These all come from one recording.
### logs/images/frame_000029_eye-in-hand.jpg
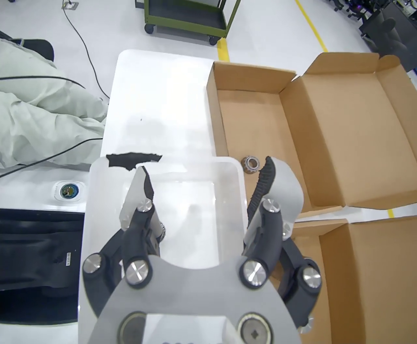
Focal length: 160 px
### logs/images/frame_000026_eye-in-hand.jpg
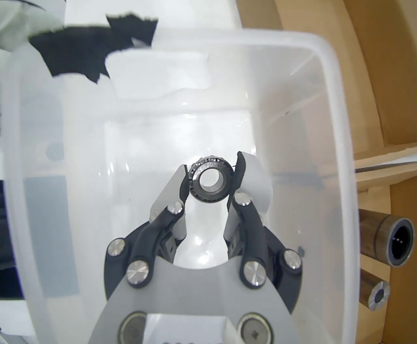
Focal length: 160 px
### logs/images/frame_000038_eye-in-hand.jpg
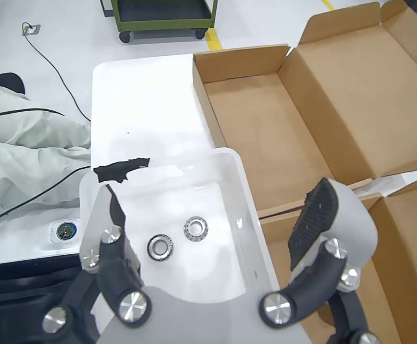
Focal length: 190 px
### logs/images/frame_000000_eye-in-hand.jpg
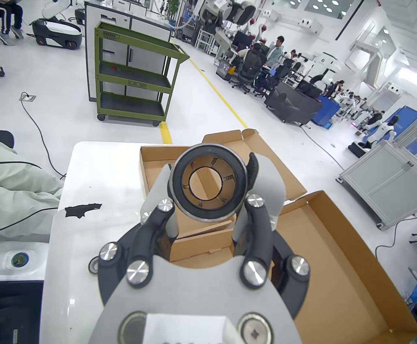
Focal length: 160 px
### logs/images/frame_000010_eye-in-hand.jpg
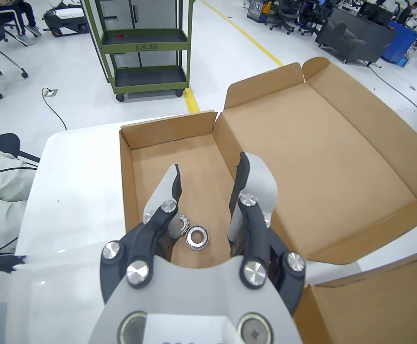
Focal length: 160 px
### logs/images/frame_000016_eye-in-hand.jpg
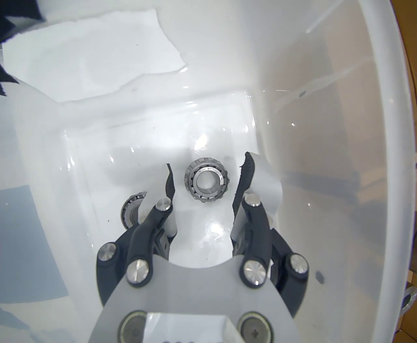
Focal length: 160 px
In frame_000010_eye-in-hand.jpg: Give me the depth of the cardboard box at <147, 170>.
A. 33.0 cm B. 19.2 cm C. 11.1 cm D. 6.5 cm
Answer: A
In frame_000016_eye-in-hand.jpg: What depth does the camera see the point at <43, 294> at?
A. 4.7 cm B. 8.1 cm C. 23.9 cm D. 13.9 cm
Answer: D
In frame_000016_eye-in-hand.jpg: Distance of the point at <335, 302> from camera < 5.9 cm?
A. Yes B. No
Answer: B
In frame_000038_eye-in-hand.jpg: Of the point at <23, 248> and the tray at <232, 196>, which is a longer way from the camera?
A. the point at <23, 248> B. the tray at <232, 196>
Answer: A
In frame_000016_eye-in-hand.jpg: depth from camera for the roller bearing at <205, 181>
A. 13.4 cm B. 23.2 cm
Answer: A
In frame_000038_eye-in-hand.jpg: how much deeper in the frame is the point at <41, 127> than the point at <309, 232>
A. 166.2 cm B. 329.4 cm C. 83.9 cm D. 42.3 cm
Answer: D
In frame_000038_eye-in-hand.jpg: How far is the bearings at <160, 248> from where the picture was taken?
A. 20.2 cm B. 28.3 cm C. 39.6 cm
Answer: B
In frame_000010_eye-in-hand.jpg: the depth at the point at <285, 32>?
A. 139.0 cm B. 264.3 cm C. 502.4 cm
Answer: B
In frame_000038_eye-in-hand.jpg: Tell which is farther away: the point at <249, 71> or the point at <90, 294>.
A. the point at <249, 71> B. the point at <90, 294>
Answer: A
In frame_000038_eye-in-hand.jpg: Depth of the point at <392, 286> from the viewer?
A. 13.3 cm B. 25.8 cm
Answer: B
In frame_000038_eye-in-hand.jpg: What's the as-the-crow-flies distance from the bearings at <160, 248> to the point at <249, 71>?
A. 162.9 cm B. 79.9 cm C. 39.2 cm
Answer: C
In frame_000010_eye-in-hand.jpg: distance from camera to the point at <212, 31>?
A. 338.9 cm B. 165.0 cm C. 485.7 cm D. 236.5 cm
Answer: D
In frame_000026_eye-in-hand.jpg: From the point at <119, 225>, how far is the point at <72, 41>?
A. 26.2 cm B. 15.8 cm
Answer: B
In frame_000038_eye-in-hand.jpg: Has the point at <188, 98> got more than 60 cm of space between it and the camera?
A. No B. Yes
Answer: A
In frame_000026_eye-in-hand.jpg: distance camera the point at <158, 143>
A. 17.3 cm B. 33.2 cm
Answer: A
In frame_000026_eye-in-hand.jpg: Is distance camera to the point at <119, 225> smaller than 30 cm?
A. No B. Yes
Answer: B
